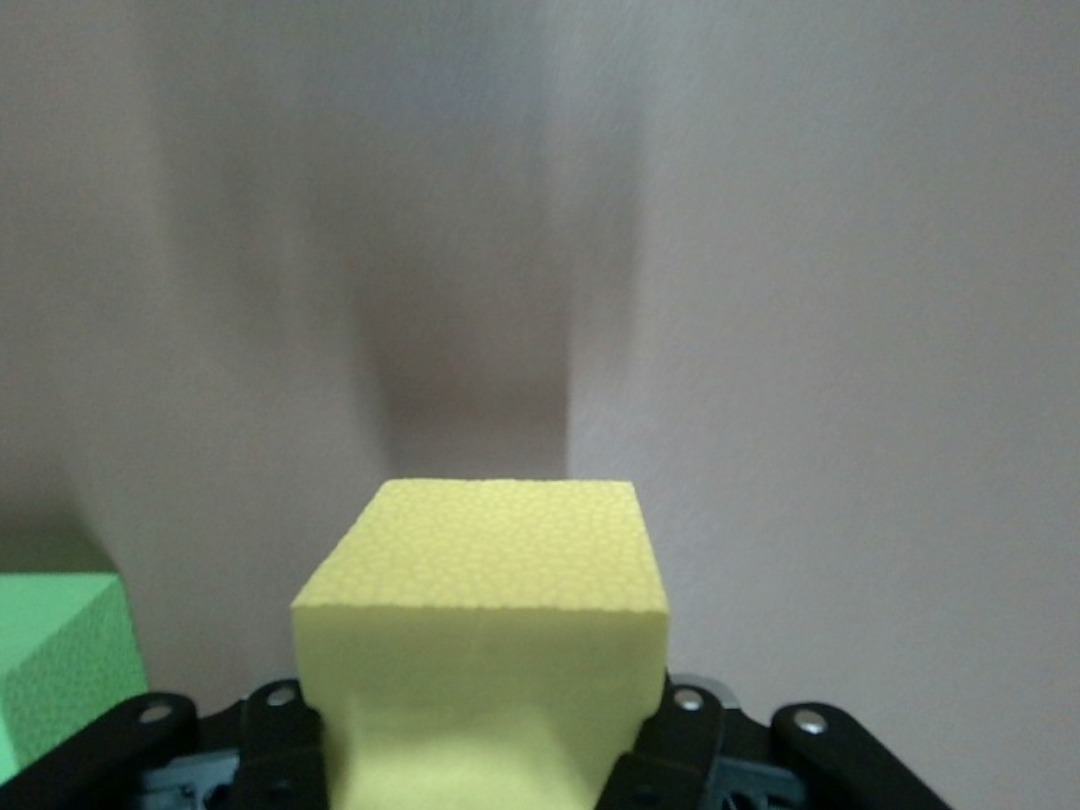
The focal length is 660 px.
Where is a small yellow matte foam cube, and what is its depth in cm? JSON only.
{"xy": [481, 625], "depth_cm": 10.1}
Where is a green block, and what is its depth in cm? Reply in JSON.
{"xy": [70, 650], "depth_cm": 21.2}
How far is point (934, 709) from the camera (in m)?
0.26
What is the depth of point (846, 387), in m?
0.22
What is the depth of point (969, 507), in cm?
23.8
